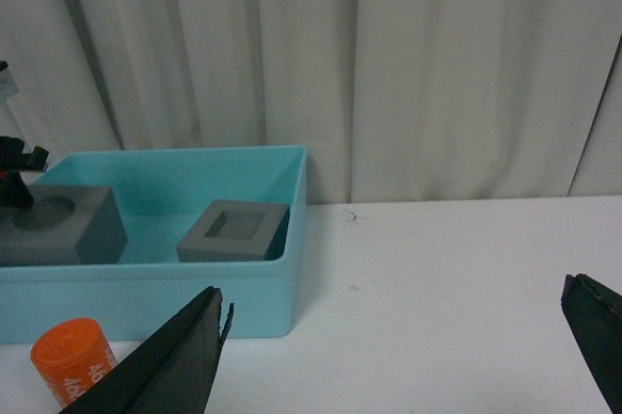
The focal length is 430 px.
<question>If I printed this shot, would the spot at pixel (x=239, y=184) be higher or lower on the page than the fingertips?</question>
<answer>In the shot, the spot at pixel (x=239, y=184) appears higher than the fingertips.</answer>
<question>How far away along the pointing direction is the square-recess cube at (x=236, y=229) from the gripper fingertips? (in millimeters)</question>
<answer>299mm in the pointing direction.</answer>
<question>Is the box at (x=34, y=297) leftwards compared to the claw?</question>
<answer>yes</answer>
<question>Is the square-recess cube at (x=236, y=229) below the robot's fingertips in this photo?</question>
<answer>No.</answer>
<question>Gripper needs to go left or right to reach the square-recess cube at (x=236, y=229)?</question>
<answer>Left, that's it.</answer>
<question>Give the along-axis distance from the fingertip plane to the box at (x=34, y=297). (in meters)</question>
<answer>Approx. 0.203m.</answer>
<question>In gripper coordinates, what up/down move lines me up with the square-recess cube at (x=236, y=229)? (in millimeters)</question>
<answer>It's 190mm down in the gripper's frame.</answer>
